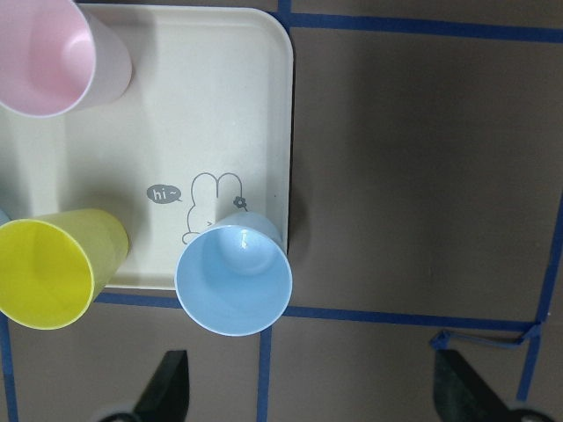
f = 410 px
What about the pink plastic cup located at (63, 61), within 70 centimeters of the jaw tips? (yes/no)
yes
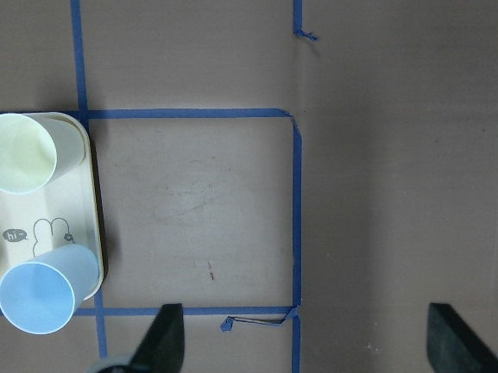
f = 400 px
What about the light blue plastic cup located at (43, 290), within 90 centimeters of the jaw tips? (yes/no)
yes
